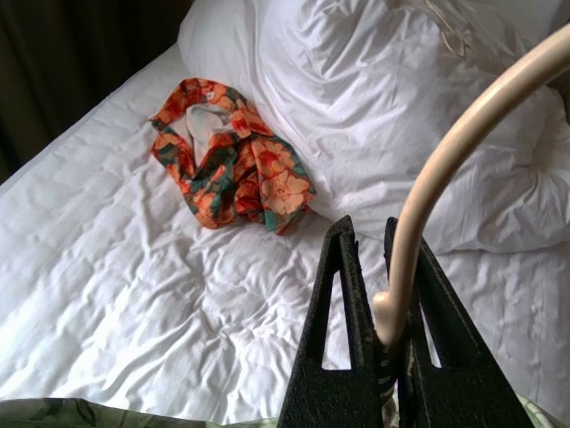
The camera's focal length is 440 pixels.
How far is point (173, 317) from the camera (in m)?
0.75
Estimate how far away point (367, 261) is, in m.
0.92
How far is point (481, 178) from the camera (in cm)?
85.6
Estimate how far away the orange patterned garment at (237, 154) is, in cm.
90.0
